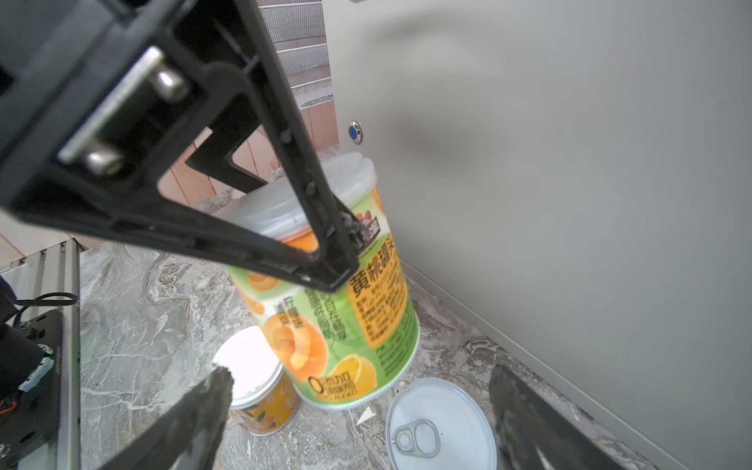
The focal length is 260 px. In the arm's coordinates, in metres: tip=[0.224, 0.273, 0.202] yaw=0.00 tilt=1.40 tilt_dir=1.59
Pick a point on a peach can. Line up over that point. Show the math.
Peach can: at (338, 325)
Going straight down, the gripper lands at: (360, 409)
Gap right in the picture ≈ -0.005 m
Gap up in the picture ≈ 0.014 m
Picture right, in the arm's axes = (cos(yaw), sin(yaw)) = (cos(0.00), sin(0.00)) = (1.000, 0.000)
Picture up, in the arm's axes = (-sin(yaw), cos(yaw)) = (0.000, 1.000)
Move = gap right × picture right + gap up × picture up = -0.005 × (1.000, 0.000) + 0.014 × (0.000, 1.000) = (-0.005, 0.014) m
Goal = tip + move = (0.224, 0.273) + (-0.005, 0.014) = (0.219, 0.287) m
Length of the move = √((-0.005)² + 0.014²) = 0.015 m
Already lined up (within 0.02 m)? 0.015 < 0.02, so yes
